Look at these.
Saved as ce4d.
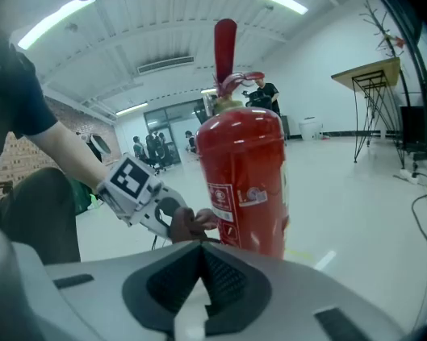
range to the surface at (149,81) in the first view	2.92 m.
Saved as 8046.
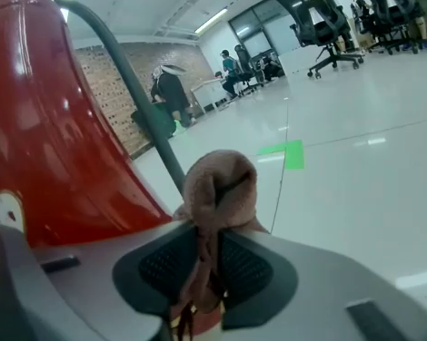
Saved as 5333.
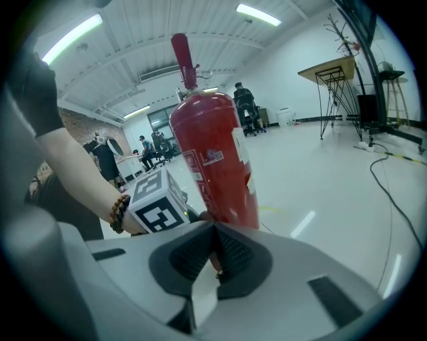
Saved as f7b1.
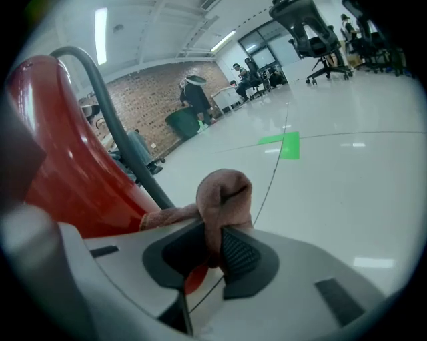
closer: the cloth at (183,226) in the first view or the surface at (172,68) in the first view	The cloth at (183,226) in the first view.
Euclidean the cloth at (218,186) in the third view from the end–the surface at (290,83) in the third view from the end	2.06 m.
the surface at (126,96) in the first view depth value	3.11 m.
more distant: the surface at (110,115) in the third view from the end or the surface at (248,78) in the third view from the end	The surface at (248,78) in the third view from the end.
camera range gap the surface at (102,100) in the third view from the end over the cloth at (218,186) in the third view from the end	1.65 m.
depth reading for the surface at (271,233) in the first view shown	0.15 m.
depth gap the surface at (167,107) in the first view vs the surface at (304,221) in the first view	4.39 m.
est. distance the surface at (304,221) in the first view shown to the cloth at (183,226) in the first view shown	0.51 m.
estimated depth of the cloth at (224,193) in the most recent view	0.09 m.
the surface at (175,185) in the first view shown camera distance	1.52 m.
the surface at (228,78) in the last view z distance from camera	3.61 m.
